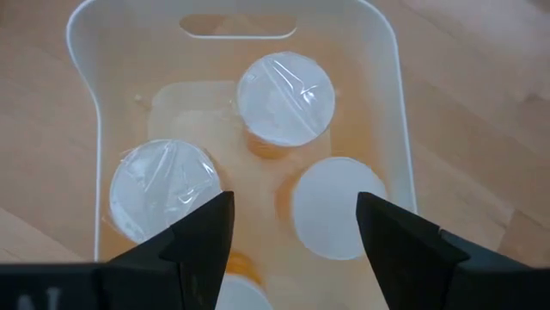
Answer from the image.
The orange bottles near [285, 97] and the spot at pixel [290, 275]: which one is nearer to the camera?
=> The orange bottles near [285, 97]
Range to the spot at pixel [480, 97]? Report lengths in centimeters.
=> 22.4 cm
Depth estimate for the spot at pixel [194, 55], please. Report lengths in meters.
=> 0.199 m
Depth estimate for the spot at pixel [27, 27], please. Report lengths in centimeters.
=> 18.7 cm
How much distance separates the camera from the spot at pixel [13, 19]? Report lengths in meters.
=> 0.187 m
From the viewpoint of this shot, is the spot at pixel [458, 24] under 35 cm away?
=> Yes
